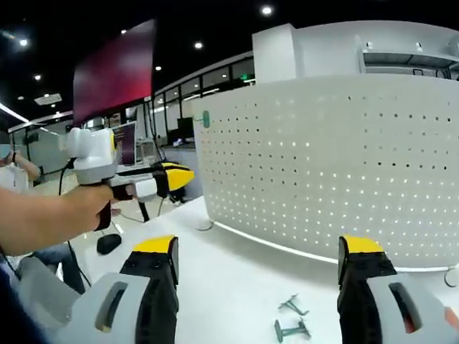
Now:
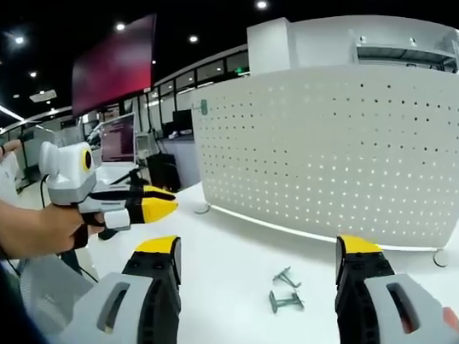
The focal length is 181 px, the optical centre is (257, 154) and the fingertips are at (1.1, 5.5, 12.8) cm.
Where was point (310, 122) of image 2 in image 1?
[319, 138]
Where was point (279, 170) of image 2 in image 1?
[287, 189]
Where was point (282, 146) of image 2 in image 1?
[290, 163]
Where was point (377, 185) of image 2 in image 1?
[392, 208]
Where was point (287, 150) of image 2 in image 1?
[296, 168]
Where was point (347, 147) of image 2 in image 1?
[357, 165]
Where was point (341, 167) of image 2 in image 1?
[352, 188]
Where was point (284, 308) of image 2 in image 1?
[290, 337]
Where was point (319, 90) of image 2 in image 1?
[326, 101]
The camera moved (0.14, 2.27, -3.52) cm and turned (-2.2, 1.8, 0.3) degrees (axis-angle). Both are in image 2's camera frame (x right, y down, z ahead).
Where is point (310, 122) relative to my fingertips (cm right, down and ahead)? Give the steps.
In image 1: (319, 138)
Lens distortion: small
Without the rotation = (319, 138) rotated by (2.2, -1.8, -0.3) degrees = (313, 131)
Disparity in y = 131 - 122 = 9 px, too small to triangulate
Depth by eye ≈ 32.7 cm
Right of the camera ≈ 9.8 cm
Down from the camera ≈ -6.1 cm
From the fingertips = (right, down, depth) - fingertips = (9.8, -6.1, 32.7) - (1.1, 5.5, 12.8) = (8.7, -11.6, 19.9) cm
Between the fingers? no
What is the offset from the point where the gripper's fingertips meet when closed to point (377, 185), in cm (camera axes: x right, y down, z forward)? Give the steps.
In image 1: (392, 208)
Lens distortion: too large to triangulate
Depth by eye ≈ 28.1 cm
Right of the camera ≈ 22.4 cm
Down from the camera ≈ 5.8 cm
From the fingertips = (right, down, depth) - fingertips = (22.4, 5.8, 28.1) - (1.1, 5.5, 12.8) = (21.3, 0.3, 15.3) cm
Between the fingers? no
